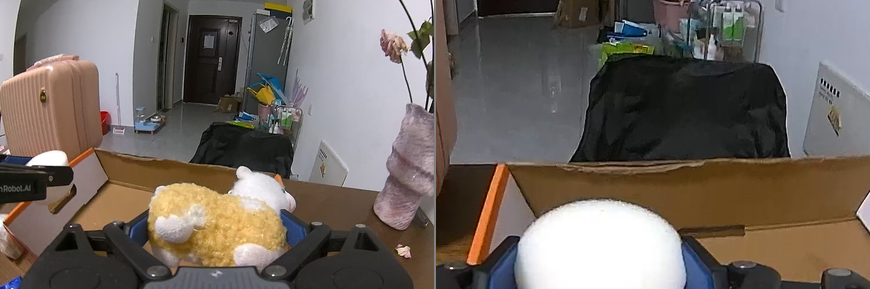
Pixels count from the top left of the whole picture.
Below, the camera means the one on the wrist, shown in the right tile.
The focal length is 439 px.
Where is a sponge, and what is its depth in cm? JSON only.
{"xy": [602, 277], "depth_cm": 11.7}
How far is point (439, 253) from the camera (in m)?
0.321
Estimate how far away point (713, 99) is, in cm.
107.1
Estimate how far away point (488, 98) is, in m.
2.610
